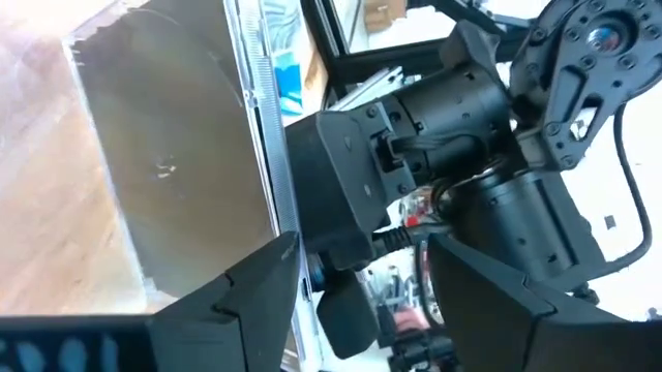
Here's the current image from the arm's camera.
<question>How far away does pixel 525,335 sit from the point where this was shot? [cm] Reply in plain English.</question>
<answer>From where the picture was taken, pixel 525,335 is about 5.9 cm away.</answer>
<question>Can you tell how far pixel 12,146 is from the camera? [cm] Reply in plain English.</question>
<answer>The distance from the camera to pixel 12,146 is 15.0 cm.</answer>
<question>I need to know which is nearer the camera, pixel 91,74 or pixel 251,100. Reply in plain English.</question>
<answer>Depth-wise, of pixel 91,74 and pixel 251,100, the nearer is pixel 251,100.</answer>
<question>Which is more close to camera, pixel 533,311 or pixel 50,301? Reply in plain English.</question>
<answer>Comparing how far pixel 533,311 and pixel 50,301 are from the camera, the nearer is pixel 533,311.</answer>
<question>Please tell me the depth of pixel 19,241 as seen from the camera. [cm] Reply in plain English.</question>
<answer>Pixel 19,241 appears at a camera distance of 15.2 cm.</answer>
